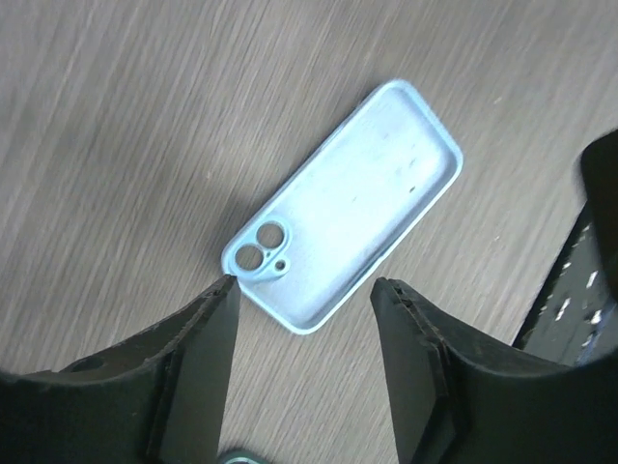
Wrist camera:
> Work out how far the spot at (149,97) is from the camera's viewpoint.
Depth: 21.6 cm.
> the spot at (444,411) vs the spot at (23,351), which is further away
My answer is the spot at (23,351).
> How far back from the spot at (265,161) is the spot at (566,129) along the optical axis?
4.9 cm behind.
> What distance separates the spot at (0,310) from the camera?
Roughly 21.7 cm.
